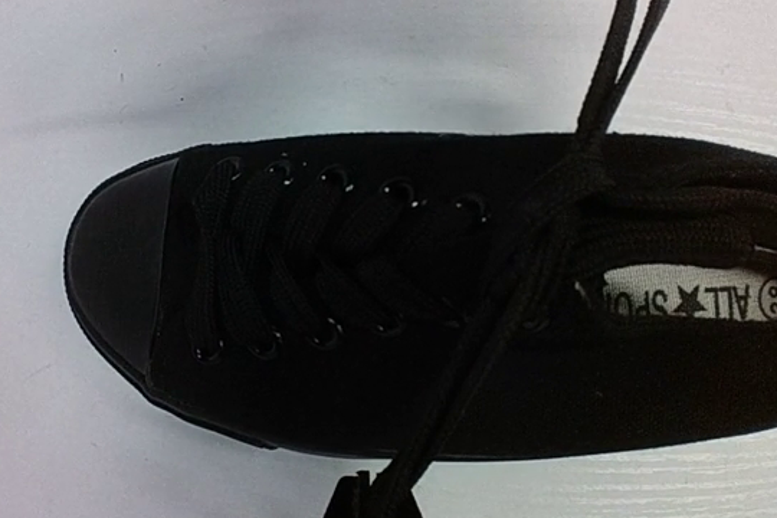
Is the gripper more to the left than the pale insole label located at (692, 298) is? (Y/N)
Y
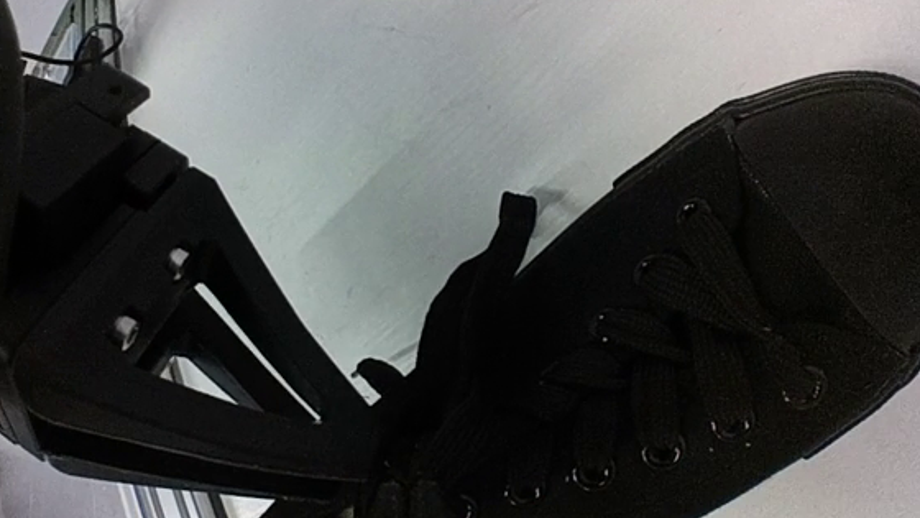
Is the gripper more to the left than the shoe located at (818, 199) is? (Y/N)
Y
